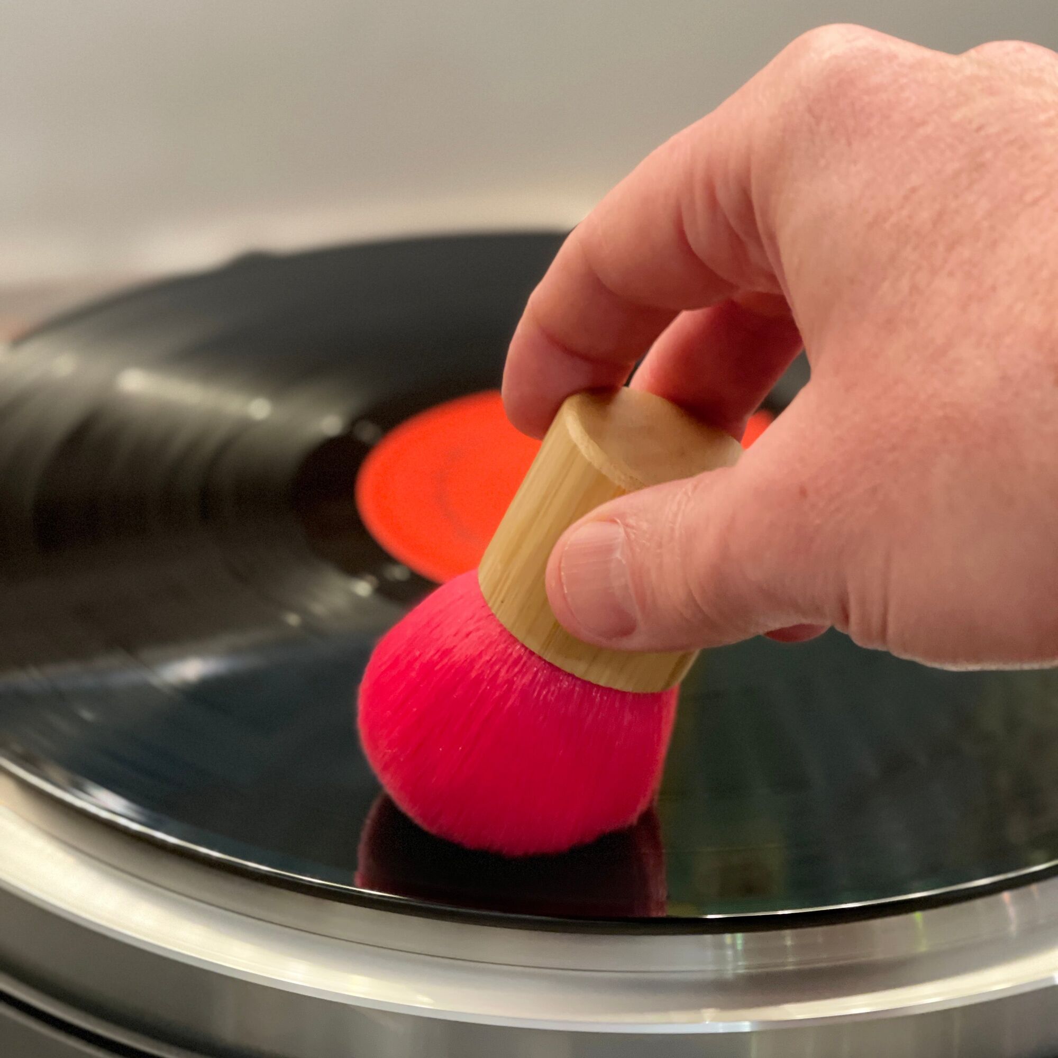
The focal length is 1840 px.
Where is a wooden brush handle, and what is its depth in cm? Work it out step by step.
Pixel: (573, 490)
Opposite edges: (544, 657), (637, 390)
Size in the image = √((637 - 544)² + (657 - 390)²) = 283 px
Physical size ≈ 4.1 cm
Depth = focal length · physical size / size in the image = 1840 · 4.1 / 283 = 26.7 cm
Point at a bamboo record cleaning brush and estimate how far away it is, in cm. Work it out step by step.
Pixel: (527, 677)
Opposite edges: (463, 842), (638, 391)
Size in the image = √((638 - 463)² + (842 - 391)²) = 484 px
Physical size ≈ 7.1 cm
Depth = focal length · physical size / size in the image = 1840 · 7.1 / 484 = 27.0 cm
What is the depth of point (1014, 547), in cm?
21.3
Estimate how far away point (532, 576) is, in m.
0.27
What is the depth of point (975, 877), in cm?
27.9
